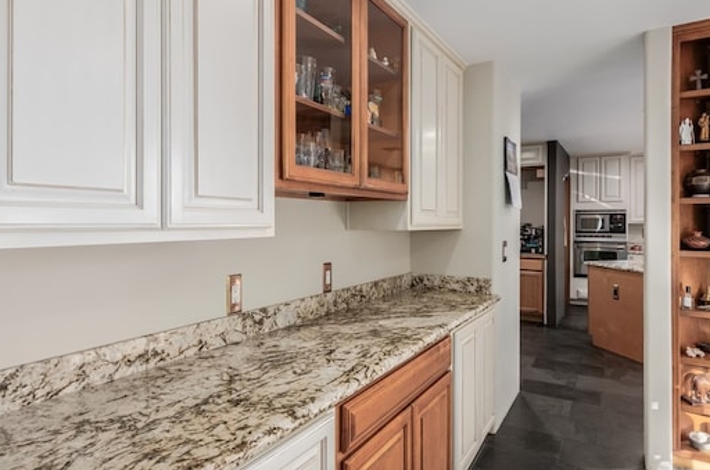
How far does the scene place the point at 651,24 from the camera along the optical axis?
2.11m

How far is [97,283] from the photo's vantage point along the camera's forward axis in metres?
1.21

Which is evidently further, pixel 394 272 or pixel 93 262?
pixel 394 272

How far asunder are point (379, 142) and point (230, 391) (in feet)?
4.00

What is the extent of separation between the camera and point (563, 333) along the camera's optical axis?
504 cm

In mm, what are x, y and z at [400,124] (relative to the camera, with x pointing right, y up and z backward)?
(220, 535, -2050)

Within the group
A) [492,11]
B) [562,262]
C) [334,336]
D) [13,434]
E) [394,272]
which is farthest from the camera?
[562,262]

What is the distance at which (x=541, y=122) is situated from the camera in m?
4.33

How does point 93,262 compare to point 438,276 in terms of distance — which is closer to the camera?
point 93,262

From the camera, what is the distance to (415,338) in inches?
64.9

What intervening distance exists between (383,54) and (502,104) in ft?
4.14

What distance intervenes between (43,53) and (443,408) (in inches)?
73.0

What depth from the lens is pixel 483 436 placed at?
2.54m

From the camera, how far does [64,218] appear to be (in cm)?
85

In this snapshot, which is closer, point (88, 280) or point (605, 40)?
point (88, 280)

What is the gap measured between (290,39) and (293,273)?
37.7 inches

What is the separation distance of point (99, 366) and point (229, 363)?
1.11 ft

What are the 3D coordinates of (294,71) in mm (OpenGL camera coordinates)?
(-194, 536, -1413)

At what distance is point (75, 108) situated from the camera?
0.86 meters

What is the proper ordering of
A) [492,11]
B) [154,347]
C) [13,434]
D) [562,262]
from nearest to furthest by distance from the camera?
1. [13,434]
2. [154,347]
3. [492,11]
4. [562,262]

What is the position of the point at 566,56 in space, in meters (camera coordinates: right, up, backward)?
(1.30, 1.10, -2.54)

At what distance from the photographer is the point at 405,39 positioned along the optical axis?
2062 millimetres

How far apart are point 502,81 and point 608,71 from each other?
2.38ft
